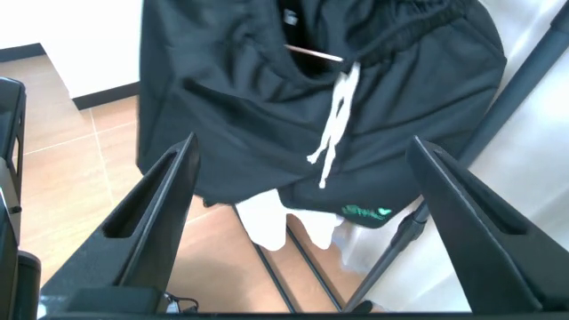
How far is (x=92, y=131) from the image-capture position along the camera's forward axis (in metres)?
1.660

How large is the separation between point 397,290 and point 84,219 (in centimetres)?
137.4

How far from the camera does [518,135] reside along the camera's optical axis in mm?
493

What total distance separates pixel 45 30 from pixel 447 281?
2152 millimetres

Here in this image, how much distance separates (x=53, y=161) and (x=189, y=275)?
100.6cm

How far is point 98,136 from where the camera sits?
5.364ft

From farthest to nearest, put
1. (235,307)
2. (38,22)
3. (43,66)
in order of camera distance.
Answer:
(43,66)
(38,22)
(235,307)

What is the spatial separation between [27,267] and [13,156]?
0.577 feet

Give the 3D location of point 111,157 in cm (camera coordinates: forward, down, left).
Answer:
(153.6, -1.6, 91.7)

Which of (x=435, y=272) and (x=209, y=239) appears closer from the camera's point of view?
(x=435, y=272)

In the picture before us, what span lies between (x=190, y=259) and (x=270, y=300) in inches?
14.99

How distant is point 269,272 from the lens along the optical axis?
3.900 ft

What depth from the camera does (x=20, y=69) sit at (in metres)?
2.023

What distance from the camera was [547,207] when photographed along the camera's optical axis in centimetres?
50.0

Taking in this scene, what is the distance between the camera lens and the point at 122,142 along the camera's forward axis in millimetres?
1614

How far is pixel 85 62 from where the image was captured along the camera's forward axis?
1.708 meters

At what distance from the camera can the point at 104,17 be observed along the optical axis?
161.7 centimetres

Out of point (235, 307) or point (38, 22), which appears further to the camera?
point (38, 22)

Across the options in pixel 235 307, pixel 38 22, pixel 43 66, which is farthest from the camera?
pixel 43 66

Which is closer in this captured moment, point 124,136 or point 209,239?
point 209,239

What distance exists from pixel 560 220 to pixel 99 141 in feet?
6.230

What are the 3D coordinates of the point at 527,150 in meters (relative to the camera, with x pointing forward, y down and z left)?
(0.492, -0.018, -0.432)

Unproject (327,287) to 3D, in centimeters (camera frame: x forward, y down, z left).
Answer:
(116.9, 52.1, -19.1)
